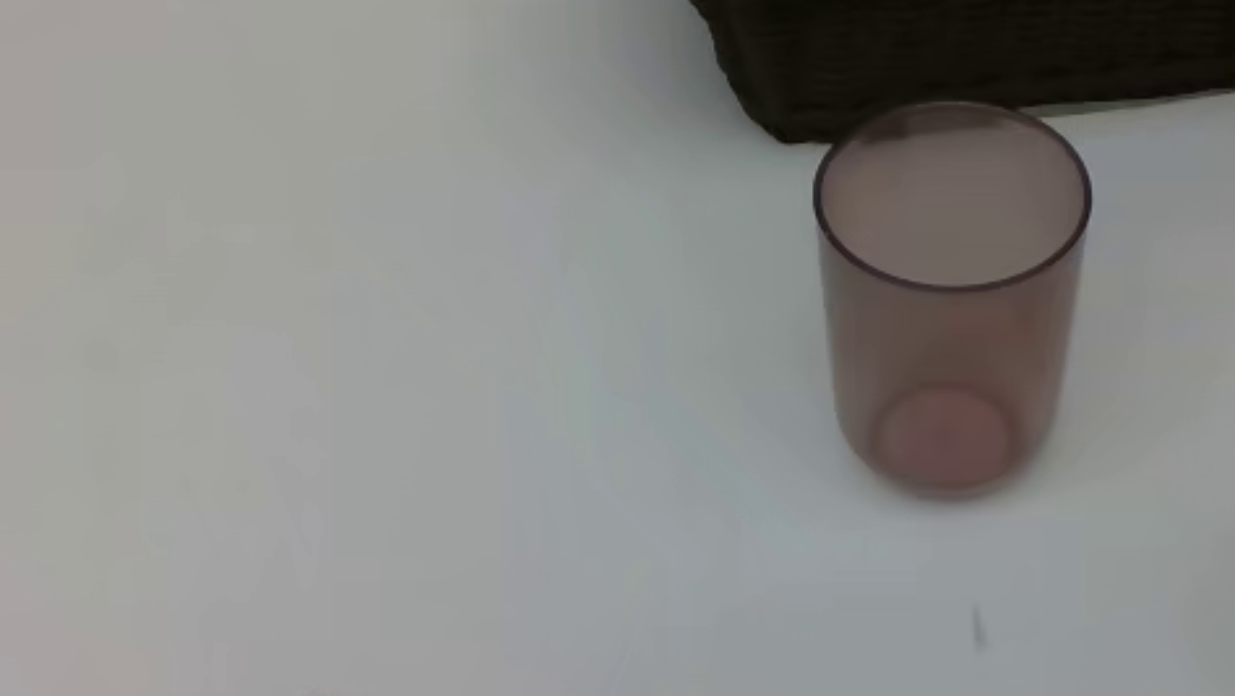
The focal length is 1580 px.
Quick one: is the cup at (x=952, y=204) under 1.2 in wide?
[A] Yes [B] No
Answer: B
